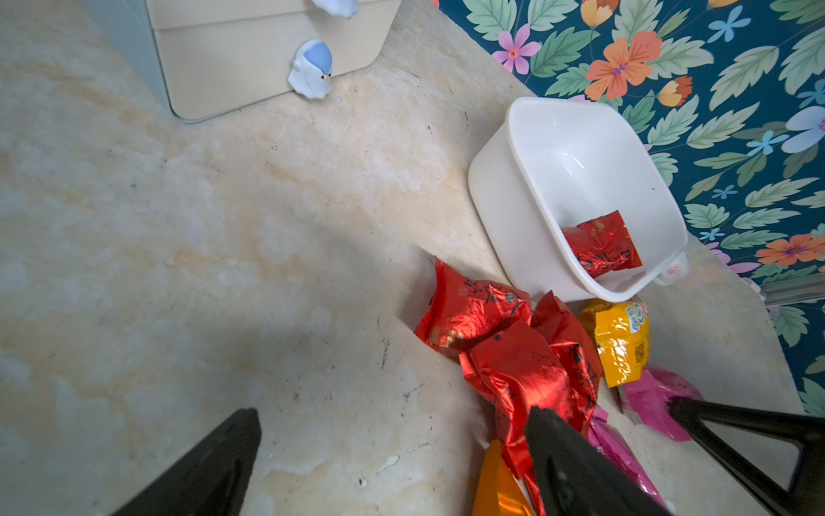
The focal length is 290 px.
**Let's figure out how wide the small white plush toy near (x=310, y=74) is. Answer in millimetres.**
24

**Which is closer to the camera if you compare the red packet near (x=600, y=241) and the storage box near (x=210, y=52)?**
storage box

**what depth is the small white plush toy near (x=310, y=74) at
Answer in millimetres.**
185

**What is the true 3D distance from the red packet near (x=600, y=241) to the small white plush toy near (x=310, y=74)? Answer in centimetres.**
26.6

